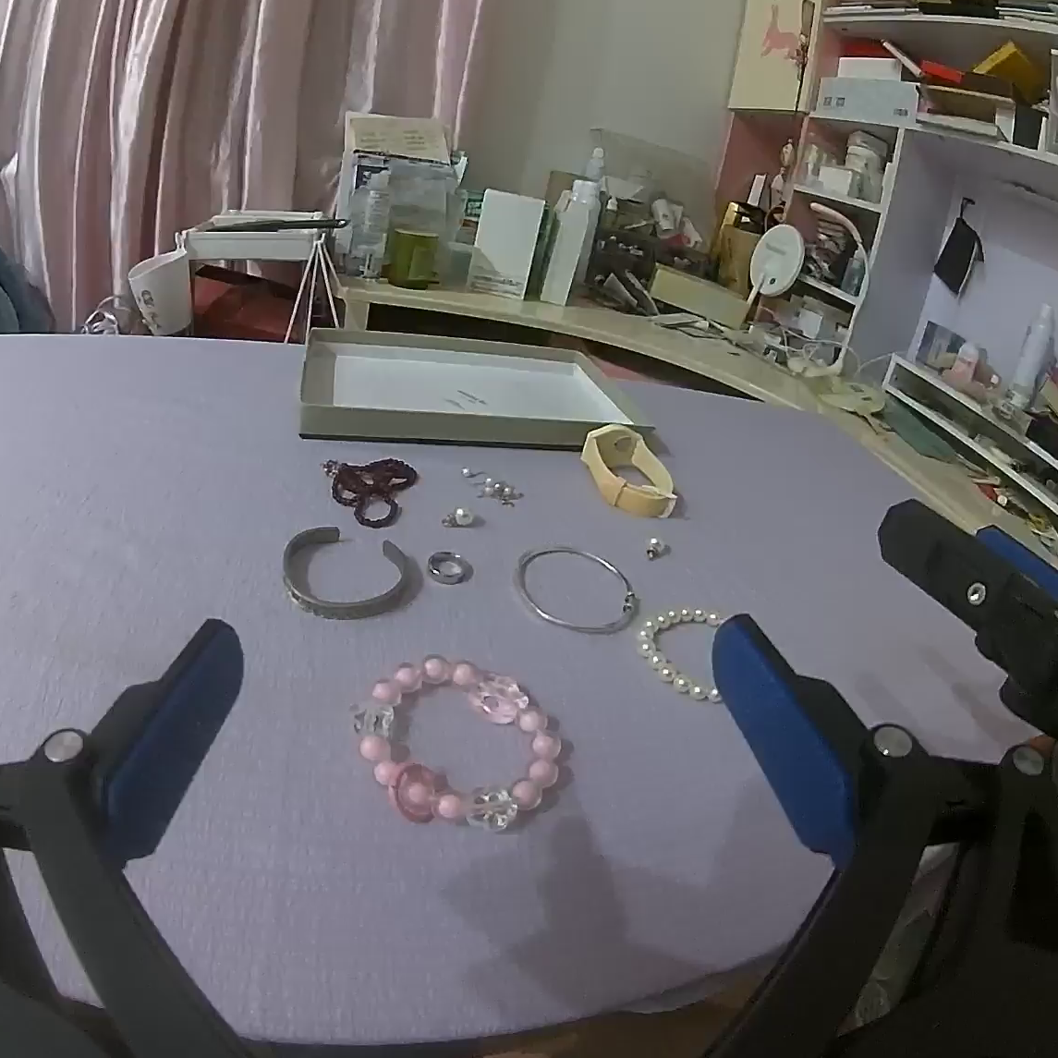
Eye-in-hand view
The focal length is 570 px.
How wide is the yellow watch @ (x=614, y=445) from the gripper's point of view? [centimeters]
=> Close to 8.4 centimeters.
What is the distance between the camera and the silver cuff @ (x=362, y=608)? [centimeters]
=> I'd say 26.9 centimeters.
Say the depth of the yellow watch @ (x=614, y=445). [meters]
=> The camera is 0.436 meters from the yellow watch @ (x=614, y=445).
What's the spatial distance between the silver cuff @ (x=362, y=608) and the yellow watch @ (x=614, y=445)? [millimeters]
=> Around 248 millimeters.
